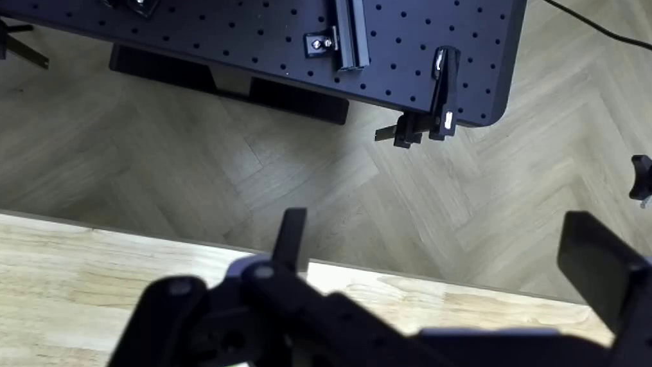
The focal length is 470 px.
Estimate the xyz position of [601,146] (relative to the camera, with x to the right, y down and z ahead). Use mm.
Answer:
(878, -119, 1460)

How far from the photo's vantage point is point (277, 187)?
1.28 meters

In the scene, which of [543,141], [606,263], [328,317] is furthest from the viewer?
[543,141]

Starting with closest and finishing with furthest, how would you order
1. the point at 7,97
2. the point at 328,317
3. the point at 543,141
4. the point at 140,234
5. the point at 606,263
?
the point at 328,317 → the point at 606,263 → the point at 140,234 → the point at 7,97 → the point at 543,141

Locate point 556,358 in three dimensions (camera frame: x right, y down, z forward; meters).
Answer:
(0.044, 0.033, 0.088)

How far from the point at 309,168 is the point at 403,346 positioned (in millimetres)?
1213

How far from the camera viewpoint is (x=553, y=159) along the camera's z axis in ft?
4.69

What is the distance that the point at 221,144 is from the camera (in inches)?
49.31

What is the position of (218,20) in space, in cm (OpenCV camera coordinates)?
(-11.7, -17.8, 51.6)

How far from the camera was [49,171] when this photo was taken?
1184 millimetres

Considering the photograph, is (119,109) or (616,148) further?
(616,148)

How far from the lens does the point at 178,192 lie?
1.24m

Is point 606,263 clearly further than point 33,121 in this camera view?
No

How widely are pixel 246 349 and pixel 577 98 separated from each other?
158.0 cm

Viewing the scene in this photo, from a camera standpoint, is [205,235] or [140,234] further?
[205,235]

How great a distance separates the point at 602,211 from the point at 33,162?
162.3 cm

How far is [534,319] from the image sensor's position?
26.25 inches

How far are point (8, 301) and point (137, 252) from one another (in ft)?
0.47

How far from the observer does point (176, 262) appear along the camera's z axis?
575 millimetres

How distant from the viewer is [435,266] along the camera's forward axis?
1372 mm

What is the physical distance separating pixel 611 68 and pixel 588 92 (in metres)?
0.12

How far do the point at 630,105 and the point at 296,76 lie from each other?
4.577ft

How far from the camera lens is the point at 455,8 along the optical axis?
0.55m
